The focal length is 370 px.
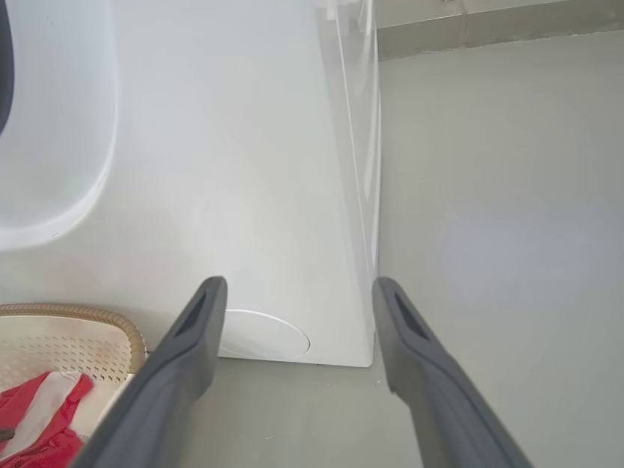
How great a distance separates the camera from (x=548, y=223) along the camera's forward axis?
44.7cm

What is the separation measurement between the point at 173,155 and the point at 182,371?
0.132 metres

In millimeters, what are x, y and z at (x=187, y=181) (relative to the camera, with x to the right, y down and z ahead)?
(-66, -28, 189)

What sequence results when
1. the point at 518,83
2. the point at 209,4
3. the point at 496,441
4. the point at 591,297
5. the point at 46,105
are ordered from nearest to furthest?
the point at 496,441 < the point at 209,4 < the point at 46,105 < the point at 591,297 < the point at 518,83

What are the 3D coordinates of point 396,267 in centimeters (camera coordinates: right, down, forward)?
(10.2, 4.0, 44.6)

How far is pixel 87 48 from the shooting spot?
0.157m

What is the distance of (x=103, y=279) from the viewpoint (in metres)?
0.282

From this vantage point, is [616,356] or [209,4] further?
[616,356]

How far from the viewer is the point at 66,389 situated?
0.407 meters

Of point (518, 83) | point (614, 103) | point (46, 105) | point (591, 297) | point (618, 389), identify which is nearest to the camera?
point (46, 105)

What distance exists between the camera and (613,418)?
0.989 ft

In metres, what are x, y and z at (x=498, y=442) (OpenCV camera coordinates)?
(0.030, 0.033, 0.059)

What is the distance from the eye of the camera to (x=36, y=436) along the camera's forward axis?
0.369m

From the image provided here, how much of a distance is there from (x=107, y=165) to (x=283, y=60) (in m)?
0.117

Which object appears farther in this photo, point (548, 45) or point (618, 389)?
point (548, 45)

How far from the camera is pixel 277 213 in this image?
198mm

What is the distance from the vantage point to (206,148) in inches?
6.73

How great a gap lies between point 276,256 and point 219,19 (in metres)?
0.135

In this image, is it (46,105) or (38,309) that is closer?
(46,105)

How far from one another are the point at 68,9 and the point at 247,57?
8.7cm

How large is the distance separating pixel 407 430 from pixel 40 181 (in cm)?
35.2

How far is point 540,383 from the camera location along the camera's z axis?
0.330 meters

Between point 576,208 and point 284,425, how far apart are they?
16.58 inches
